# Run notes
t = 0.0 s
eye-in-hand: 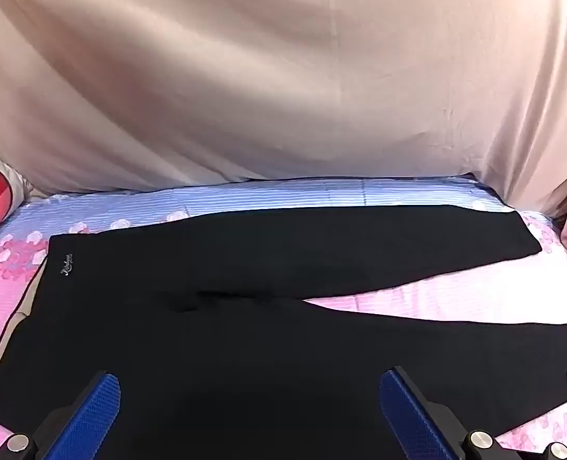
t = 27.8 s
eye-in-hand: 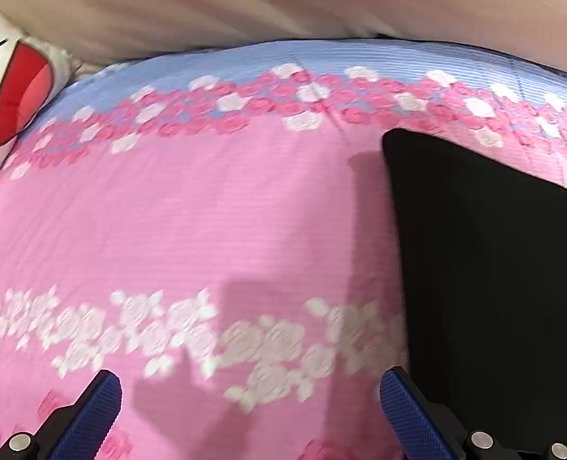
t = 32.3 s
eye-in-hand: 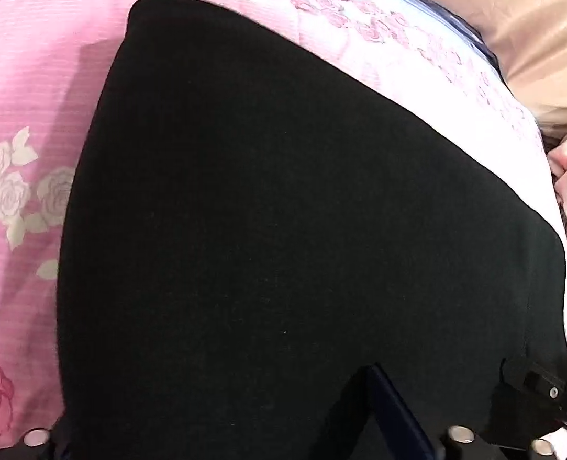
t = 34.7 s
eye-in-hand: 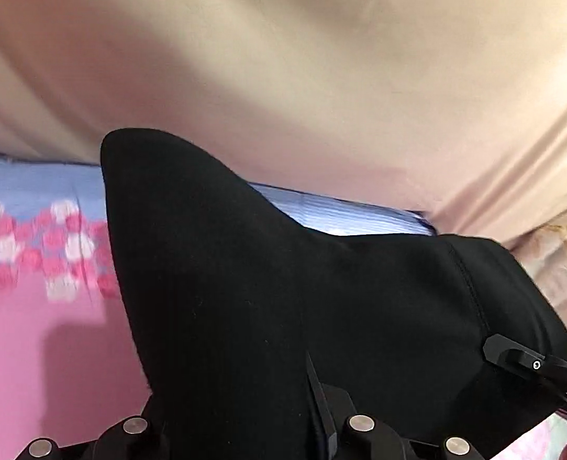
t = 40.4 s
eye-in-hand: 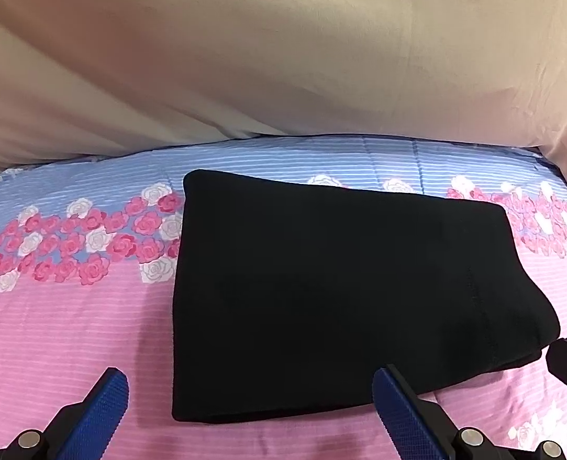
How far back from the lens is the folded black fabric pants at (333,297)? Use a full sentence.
From where the picture was taken, the folded black fabric pants at (333,297) are about 25.9 centimeters away.
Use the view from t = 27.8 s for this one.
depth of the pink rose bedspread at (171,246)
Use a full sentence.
The pink rose bedspread at (171,246) has a depth from the camera of 24.2 centimeters.
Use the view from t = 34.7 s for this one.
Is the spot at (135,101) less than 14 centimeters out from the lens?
no
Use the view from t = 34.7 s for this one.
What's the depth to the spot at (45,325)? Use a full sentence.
Judging by eye, the spot at (45,325) is 23.6 centimeters from the camera.
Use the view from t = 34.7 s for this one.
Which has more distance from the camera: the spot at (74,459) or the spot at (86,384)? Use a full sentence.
Between the spot at (86,384) and the spot at (74,459), the one lying at greater depth is the spot at (86,384).
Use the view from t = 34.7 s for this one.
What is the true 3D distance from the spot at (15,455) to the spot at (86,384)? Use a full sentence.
The spot at (15,455) and the spot at (86,384) are 9.9 centimeters apart.
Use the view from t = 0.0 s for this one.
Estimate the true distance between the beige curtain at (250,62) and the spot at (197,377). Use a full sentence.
The direct distance between the beige curtain at (250,62) and the spot at (197,377) works out to 38.7 centimeters.
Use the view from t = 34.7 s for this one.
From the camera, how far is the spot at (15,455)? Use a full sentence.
Seen from the camera, the spot at (15,455) lies at a depth of 14.3 centimeters.
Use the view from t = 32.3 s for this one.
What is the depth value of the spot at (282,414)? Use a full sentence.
Seen from the camera, the spot at (282,414) lies at a depth of 10.2 centimeters.
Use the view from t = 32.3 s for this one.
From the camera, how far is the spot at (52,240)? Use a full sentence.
The depth of the spot at (52,240) is 10.7 centimeters.
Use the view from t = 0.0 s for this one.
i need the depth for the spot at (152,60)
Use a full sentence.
The spot at (152,60) is at a depth of 36.1 centimeters.
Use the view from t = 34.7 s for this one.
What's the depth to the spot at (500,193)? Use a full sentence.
Judging by eye, the spot at (500,193) is 50.9 centimeters from the camera.
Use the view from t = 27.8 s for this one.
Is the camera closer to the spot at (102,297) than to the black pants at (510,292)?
no
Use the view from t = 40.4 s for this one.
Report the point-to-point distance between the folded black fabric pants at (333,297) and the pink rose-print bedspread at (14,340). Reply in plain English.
Straight-line distance, the folded black fabric pants at (333,297) to the pink rose-print bedspread at (14,340): 31.4 centimeters.
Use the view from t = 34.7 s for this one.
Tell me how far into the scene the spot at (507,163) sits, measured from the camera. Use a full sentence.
The spot at (507,163) lies at roughly 45.5 centimeters from the camera.
